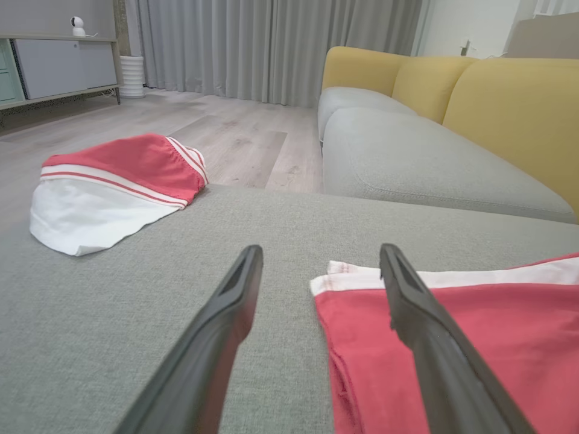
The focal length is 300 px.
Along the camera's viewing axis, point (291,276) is 27 centimetres out.
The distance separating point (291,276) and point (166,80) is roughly 404 centimetres.
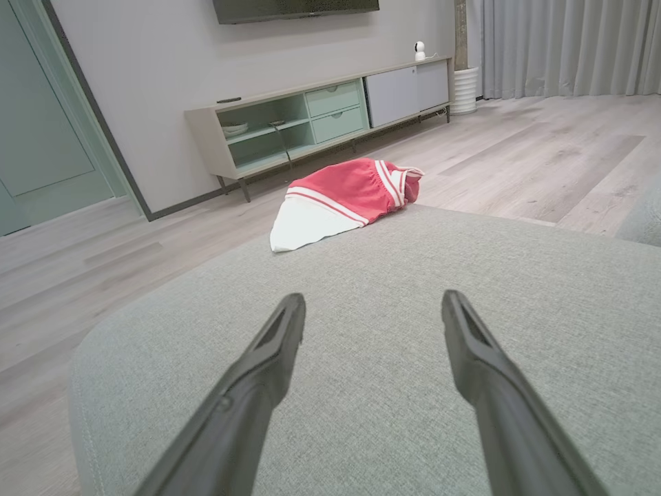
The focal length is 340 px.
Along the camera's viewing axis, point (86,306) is 130 centimetres out.
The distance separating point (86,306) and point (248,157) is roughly 117 centimetres.
